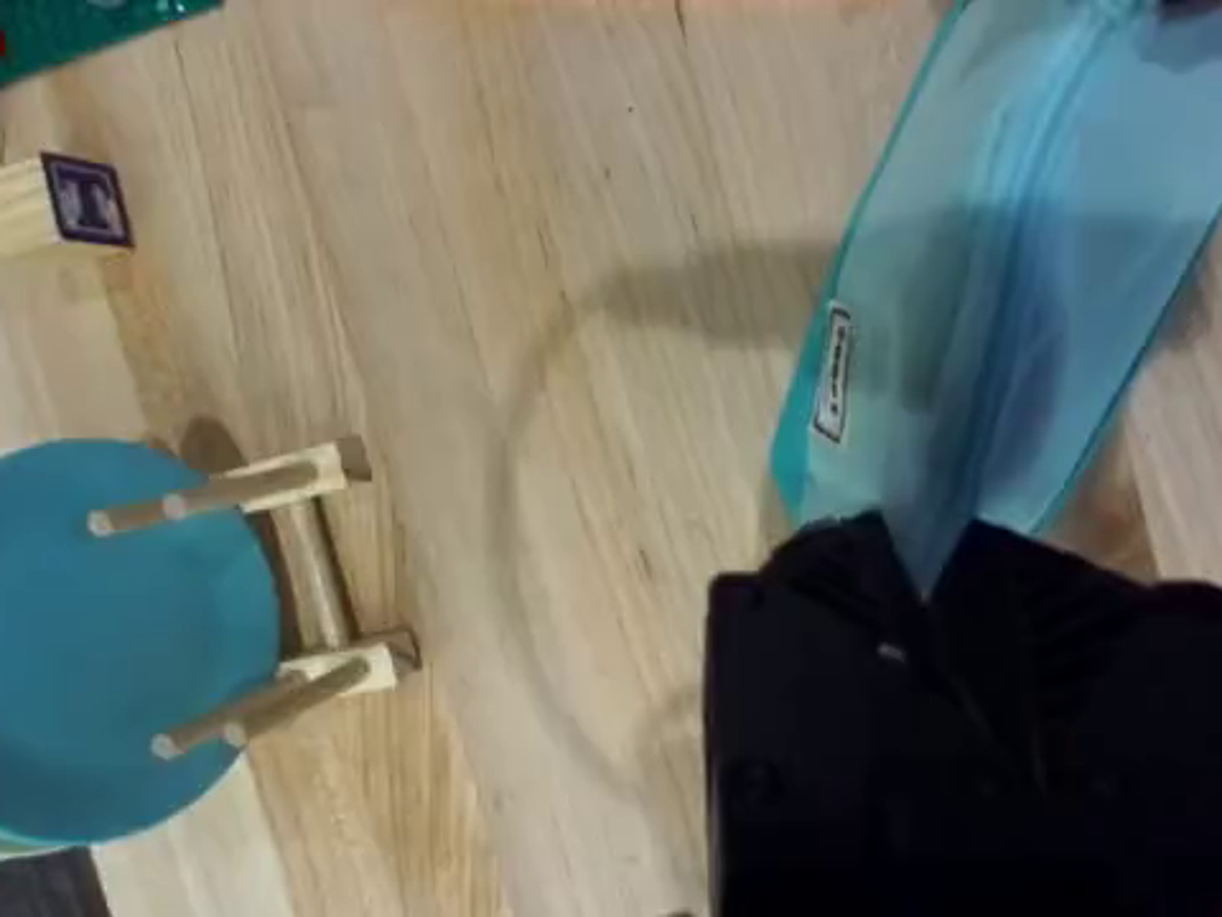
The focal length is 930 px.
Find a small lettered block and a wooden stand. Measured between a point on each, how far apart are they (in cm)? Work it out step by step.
Small lettered block: at (80, 197), depth ≈ 30.9 cm
Wooden stand: at (324, 576), depth ≈ 31.8 cm
Difference in the image plane ≈ 15.0 cm
Depth difference = 31.8 - 30.9 = 0.9 cm
Total distance = √(difference in the image plane² + depth difference²) = √(15.0² + 0.9²) = 15.0 cm
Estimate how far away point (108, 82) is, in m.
0.323
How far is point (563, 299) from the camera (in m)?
0.292
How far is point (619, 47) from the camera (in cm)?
27.7
